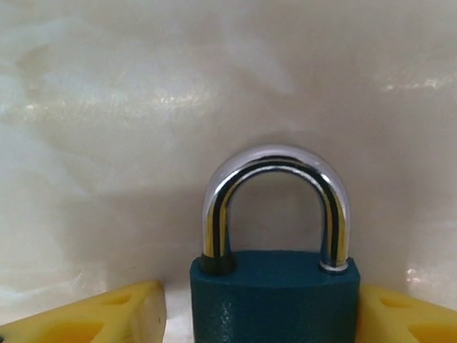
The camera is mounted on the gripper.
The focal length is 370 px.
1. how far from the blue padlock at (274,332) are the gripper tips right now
That's about 1.6 centimetres.
